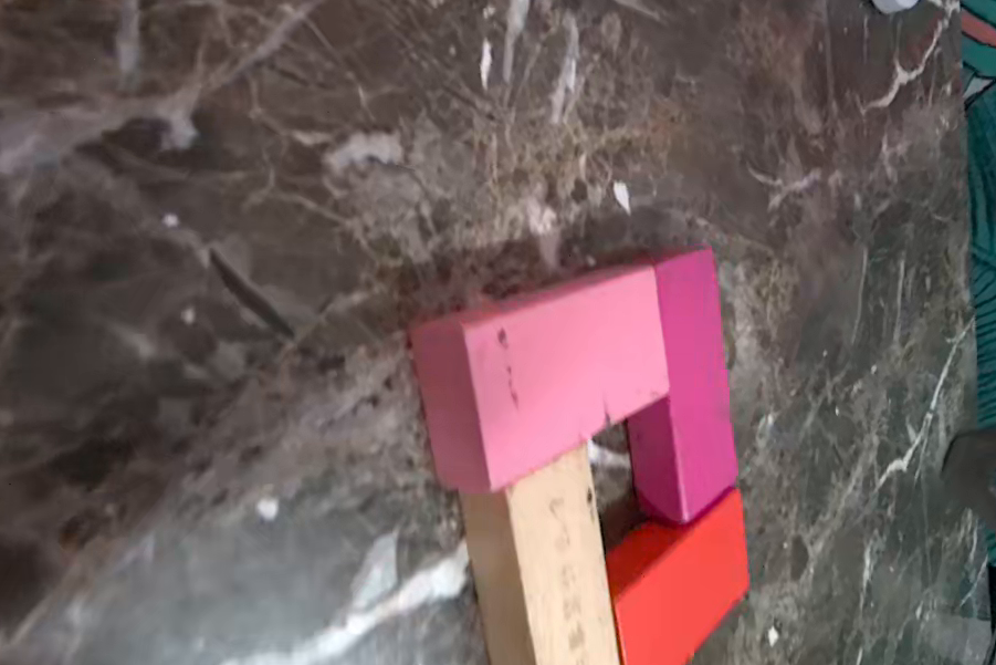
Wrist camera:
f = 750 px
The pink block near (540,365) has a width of 1 in.
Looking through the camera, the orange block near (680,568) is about 7 in away.
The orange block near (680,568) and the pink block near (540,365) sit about 3 in from each other.
